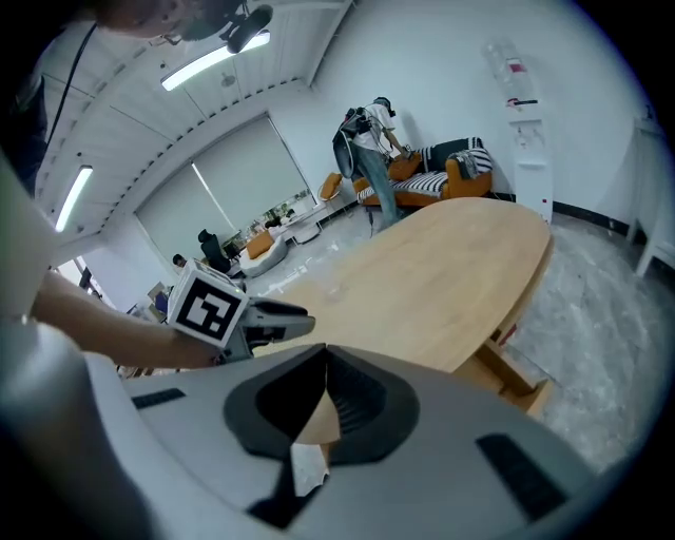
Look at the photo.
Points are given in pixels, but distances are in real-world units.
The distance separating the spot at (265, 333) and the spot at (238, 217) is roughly 125.6 in.
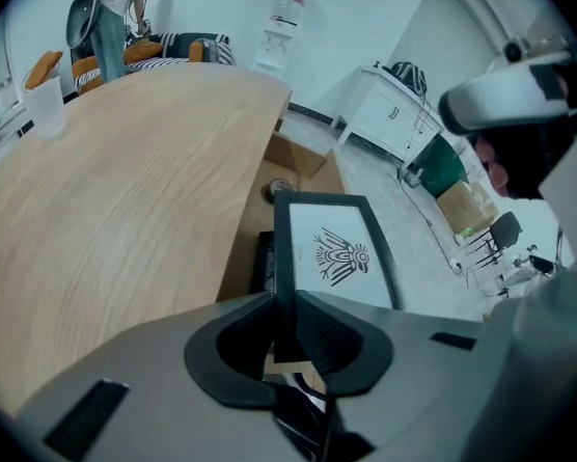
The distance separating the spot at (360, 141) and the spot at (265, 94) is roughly 69.2 in.
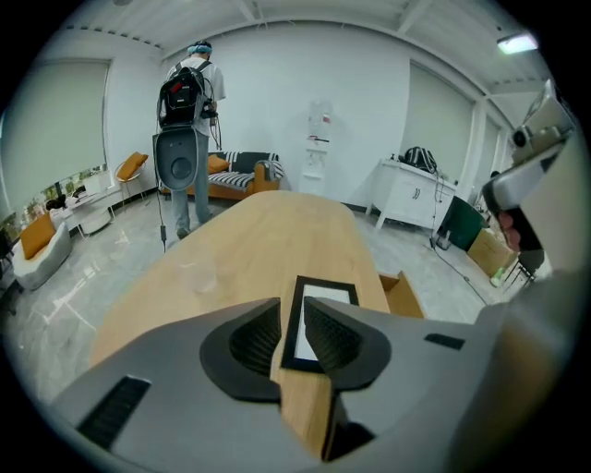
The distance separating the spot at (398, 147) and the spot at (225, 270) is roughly 85.2 in.
